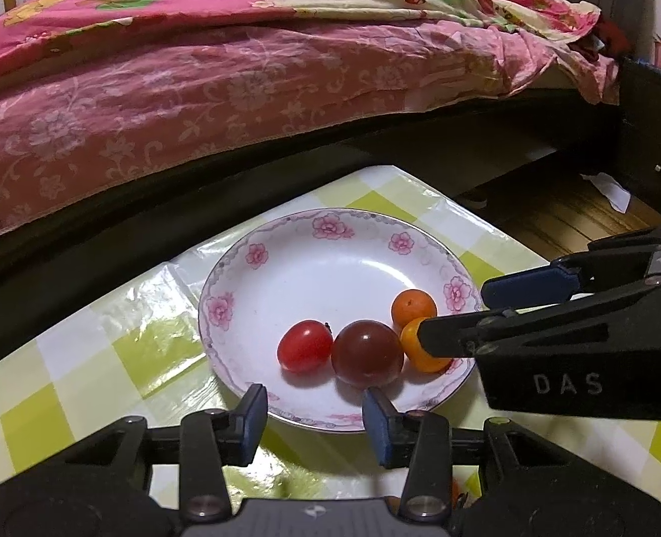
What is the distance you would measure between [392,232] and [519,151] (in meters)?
0.526

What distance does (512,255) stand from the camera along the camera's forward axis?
31.5cm

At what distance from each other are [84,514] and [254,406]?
0.083 metres

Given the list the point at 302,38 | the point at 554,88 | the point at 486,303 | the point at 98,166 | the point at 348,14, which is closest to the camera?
the point at 486,303

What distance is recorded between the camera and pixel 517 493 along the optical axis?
2.10 inches

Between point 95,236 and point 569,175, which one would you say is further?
point 569,175

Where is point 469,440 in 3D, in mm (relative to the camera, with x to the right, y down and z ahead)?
(41, 49, 96)

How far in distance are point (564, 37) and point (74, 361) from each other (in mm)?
1311

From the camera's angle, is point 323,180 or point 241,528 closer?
point 241,528

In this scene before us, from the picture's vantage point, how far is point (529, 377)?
0.089 meters

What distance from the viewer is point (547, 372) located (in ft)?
0.273

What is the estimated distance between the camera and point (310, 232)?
0.978ft

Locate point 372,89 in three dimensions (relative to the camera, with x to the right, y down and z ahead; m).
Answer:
(0.045, -0.190, 0.365)

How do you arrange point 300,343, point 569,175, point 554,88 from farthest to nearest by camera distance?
point 569,175
point 554,88
point 300,343

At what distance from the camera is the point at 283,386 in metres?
0.215

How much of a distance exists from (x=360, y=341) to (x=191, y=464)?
0.137 metres

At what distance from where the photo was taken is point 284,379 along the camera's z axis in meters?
0.220

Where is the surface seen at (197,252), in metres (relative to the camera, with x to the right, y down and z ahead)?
(-0.110, -0.015, 0.301)

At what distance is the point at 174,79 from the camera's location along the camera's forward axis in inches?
9.96

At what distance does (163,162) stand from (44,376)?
189 mm

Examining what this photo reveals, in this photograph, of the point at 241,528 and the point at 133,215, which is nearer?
the point at 241,528

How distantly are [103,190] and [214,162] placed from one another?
0.098m

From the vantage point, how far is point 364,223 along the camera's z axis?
0.299 m
